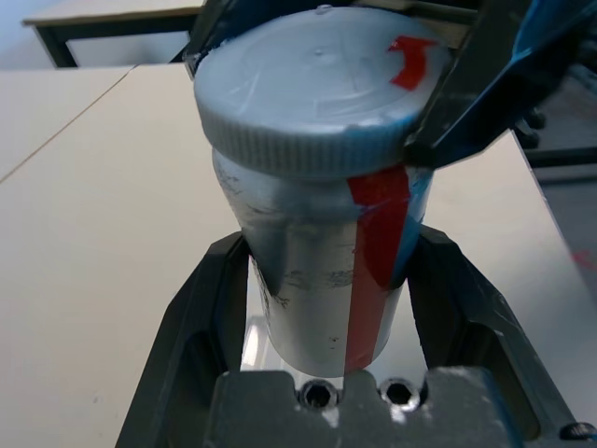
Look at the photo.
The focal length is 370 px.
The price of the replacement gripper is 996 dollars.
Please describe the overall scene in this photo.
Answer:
A black gripper surrounds a white, lidded container that bears a red stripe and some scuff marks. Beneath it is a pale tabletop, with another table edge and dark, blurred items visible in the background.
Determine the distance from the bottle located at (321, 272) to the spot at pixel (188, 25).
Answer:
Approximately 1.201 m.
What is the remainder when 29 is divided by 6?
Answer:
The remainder is 5.
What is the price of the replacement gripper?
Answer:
996 dollars
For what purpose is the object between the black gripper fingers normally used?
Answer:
Storing contents under a lid
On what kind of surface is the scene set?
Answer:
A pale, light-coloured tabletop
